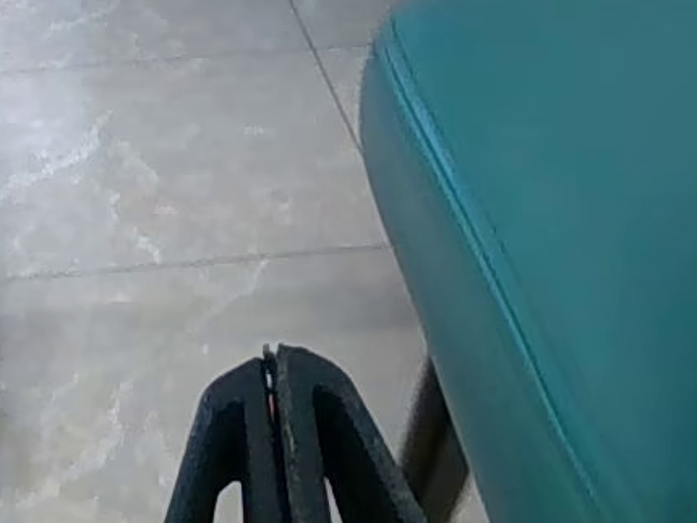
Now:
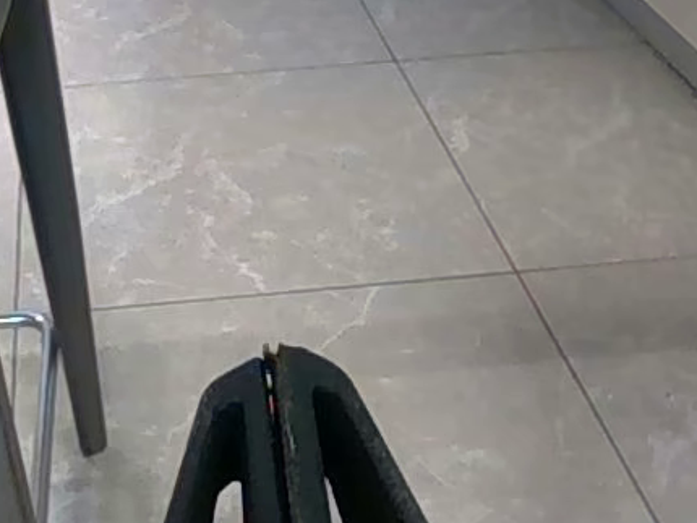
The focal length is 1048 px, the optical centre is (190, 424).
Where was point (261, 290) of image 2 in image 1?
[157, 262]
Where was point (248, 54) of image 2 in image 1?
[171, 41]
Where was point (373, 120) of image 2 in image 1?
[283, 104]
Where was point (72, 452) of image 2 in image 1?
out of view
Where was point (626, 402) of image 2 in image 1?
hidden
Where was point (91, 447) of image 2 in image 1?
out of view
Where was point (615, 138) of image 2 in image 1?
hidden
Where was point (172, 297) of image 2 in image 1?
[72, 268]
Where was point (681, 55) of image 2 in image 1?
hidden
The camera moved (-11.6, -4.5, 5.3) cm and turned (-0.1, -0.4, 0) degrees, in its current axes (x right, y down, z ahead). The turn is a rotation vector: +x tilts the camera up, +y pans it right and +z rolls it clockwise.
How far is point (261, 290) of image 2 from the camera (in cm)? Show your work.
In image 1: (157, 262)
Lens distortion: small
Corrected for the turn = (157, 262) rotated by (0.1, 0.4, 0) degrees = (164, 260)
Parallax in x = 164 − 261 = -97 px
Pixels from centre = 164 − 190 = -26 px
Depth = (focal length × move right − pixels from centre × move ahead) ÷ parallax = (1048 × (-11.6) − (-26) × 5.3) ÷ (-97) = (-12156.8 − (-137.8)) ÷ (-97) = -12019 ÷ (-97) = 123.9 cm
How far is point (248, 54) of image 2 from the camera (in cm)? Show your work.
In image 1: (171, 41)
Lens distortion: small
Corrected for the turn = (171, 41) rotated by (0.1, 0.4, 0) degrees = (178, 39)
Parallax in x = 178 − 248 = -70 px
Pixels from centre = 178 − 190 = -12 px
Depth = (focal length × move right − pixels from centre × move ahead) ÷ parallax = (1048 × (-11.6) − (-12) × 5.3) ÷ (-70) = (-12156.8 − (-63.6)) ÷ (-70) = -12093.2 ÷ (-70) = 172.8 cm
